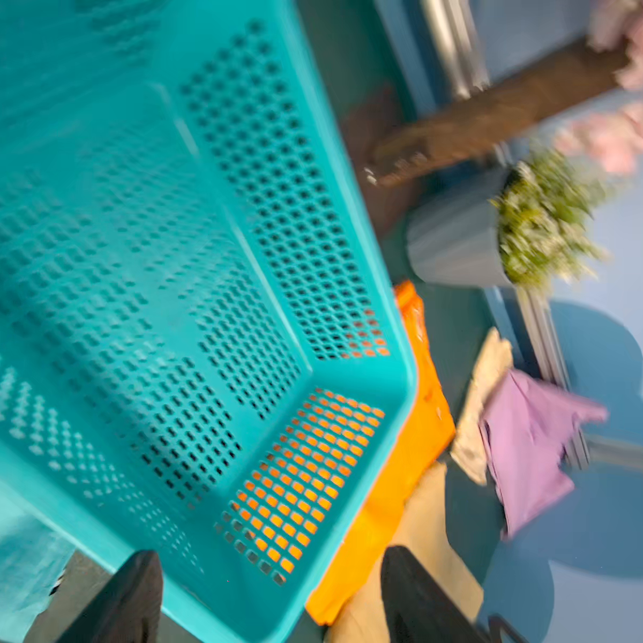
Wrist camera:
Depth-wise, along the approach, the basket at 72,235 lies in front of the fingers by 0.176 m.
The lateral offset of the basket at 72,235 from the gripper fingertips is 0.134 m to the left.
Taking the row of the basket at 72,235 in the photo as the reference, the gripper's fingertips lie below it.
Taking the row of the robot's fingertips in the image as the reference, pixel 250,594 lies below it.
